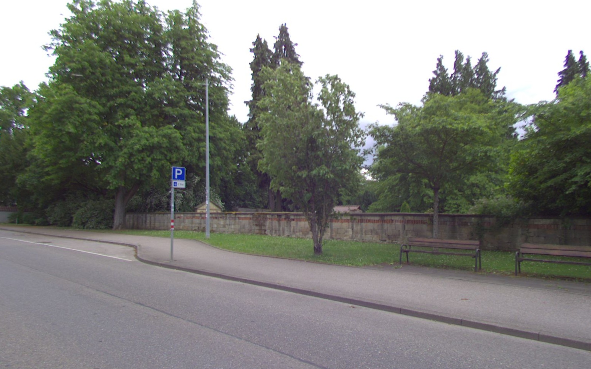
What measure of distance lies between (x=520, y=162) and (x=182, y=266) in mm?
12253

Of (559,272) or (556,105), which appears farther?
(556,105)

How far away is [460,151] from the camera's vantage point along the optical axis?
42.1 ft

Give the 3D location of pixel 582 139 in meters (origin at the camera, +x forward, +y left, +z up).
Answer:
(11.07, -8.42, 1.28)

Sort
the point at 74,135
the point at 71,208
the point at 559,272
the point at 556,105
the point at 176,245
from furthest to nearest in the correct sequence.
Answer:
the point at 71,208 → the point at 74,135 → the point at 176,245 → the point at 556,105 → the point at 559,272

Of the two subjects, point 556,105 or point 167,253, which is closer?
point 556,105

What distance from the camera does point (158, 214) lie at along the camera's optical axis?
2854cm

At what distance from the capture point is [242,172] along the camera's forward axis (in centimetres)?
5364

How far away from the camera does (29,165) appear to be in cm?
3676

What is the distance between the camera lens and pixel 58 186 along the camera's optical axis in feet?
116

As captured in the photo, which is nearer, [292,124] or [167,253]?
[292,124]

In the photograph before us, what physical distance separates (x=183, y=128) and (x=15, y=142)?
21121mm

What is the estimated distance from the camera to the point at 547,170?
11.7 meters

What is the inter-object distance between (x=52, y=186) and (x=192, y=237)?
19.4m

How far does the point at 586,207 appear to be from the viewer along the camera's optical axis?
1288 centimetres

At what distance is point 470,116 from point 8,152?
41.5 metres

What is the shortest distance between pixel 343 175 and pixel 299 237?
778cm

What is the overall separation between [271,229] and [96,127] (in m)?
13.9

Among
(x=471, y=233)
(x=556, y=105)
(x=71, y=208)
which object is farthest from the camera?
(x=71, y=208)

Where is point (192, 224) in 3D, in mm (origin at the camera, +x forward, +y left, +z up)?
(25761, 6932, -2607)

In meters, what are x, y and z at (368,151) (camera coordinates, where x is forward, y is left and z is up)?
(13.24, -2.54, 1.11)

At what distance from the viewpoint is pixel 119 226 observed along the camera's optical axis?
28.9 m

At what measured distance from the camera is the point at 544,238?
1318cm
